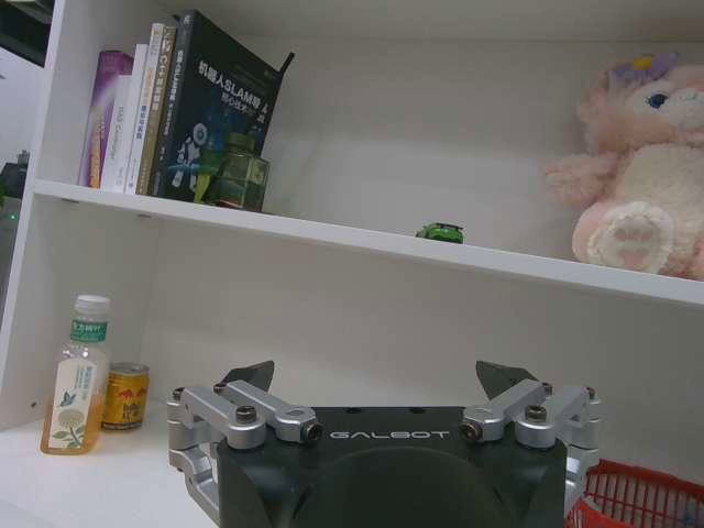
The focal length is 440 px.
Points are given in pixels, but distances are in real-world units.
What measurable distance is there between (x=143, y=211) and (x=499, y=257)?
41.6cm

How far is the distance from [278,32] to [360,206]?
1.077 ft

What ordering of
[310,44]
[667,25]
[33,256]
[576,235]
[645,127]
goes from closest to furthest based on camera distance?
[576,235], [645,127], [667,25], [33,256], [310,44]

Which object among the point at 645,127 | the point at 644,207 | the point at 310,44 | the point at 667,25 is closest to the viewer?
the point at 644,207

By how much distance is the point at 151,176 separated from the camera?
57.6 centimetres

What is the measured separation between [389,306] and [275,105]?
39.2cm

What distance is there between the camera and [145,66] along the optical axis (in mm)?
586

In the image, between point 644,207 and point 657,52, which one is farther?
point 657,52

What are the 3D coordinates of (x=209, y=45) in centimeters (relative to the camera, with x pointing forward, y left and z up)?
(59.4, 19.6, 30.7)

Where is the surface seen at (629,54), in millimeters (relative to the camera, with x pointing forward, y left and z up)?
(576, -372, 287)

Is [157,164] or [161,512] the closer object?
[161,512]

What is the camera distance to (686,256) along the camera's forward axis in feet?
1.376

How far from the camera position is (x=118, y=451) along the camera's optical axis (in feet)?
1.931

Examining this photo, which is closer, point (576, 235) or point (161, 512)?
point (576, 235)

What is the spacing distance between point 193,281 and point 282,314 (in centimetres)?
18.5

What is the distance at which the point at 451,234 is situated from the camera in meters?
0.447

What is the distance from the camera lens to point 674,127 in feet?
1.479

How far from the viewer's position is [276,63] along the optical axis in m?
0.738

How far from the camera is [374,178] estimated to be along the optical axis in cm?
67.7

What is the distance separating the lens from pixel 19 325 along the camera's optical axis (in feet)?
1.913

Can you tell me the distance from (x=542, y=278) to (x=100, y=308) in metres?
0.535

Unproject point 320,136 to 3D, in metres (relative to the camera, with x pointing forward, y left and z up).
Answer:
(0.707, 0.052, 0.215)

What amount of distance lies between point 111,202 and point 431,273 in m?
0.438
